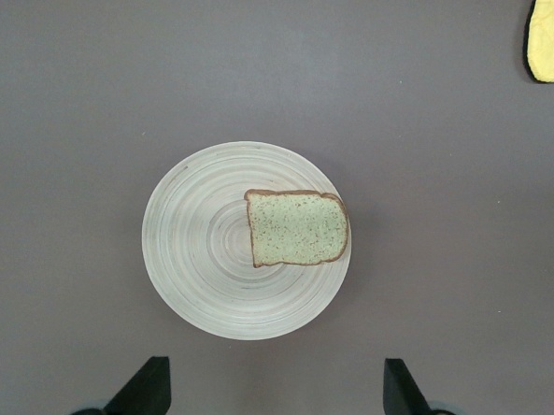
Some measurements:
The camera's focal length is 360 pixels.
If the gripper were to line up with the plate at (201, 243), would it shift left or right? left
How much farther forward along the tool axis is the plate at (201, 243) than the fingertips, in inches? 15.0
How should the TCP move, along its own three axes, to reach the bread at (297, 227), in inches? right: 0.1; up: 1.3; forward: 14.0
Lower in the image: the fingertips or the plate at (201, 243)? the fingertips
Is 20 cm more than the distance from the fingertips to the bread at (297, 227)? nope
